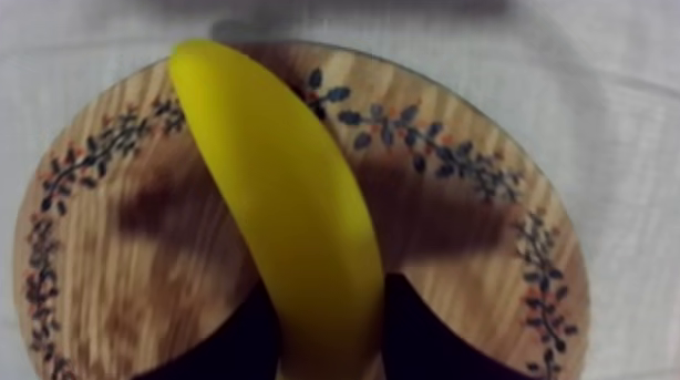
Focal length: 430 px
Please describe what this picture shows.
The picture shows a curved yellow object resembling a banana between two dark gripper fingers, above a round wooden board decorated with a border of dark leaves and small red berries, on a pale surface.
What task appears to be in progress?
The gripper appears to be picking up or placing a banana-shaped object at a round wooden board.
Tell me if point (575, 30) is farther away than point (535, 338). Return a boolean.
false
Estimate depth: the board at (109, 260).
18.2cm
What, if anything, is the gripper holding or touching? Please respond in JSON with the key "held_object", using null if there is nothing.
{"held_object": "yellow banana-shaped object"}
